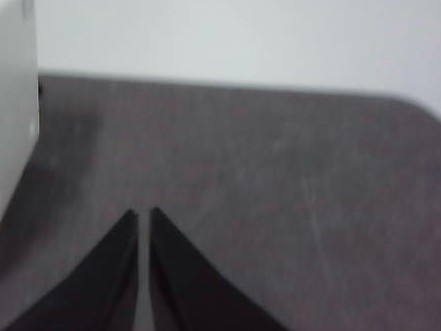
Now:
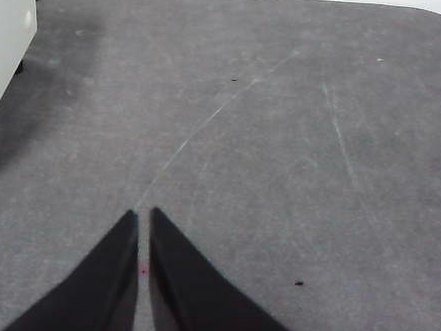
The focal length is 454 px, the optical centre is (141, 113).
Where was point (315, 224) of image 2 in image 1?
hidden
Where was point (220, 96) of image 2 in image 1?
[207, 193]
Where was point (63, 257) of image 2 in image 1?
out of view
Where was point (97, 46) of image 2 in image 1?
[94, 143]
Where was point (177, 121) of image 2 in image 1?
hidden
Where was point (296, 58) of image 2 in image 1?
[277, 150]
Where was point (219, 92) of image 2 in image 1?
[206, 189]
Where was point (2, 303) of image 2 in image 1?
out of view
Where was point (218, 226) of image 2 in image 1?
out of view
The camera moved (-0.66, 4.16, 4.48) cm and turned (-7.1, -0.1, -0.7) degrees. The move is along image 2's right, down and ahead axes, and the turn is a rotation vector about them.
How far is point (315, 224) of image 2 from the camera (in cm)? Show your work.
Match in image 1: hidden, so can't triangulate
Depth ~ 30.4 cm
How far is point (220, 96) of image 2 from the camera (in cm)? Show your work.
Match in image 1: (207, 193)
Lens distortion: small
Corrected for the turn = (207, 193) rotated by (7.1, 0.1, 0.7) degrees = (206, 137)
Shift in y = 137 - 96 = 41 px
Pixels from centre = 137 - 113 = 24 px
Depth = (focal length * move down - pixels from centre * move ahead) / shift = (454 * 4.16 - 24 * 4.48) / 41 = (1888.64 - 107.52) / 41 = 1781.12 / 41 = 43.4 cm
